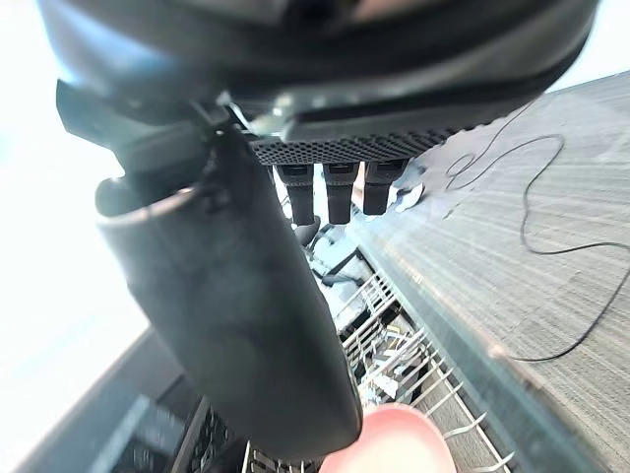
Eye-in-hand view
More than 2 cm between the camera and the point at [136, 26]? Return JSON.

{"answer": true}

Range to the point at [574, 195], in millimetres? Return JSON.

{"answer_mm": 978}

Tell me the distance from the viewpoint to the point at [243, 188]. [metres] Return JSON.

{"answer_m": 0.055}

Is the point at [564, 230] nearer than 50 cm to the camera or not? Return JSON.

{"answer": false}

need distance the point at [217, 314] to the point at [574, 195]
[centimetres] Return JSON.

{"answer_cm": 127.1}

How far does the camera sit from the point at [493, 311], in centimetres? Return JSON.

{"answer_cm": 91.2}

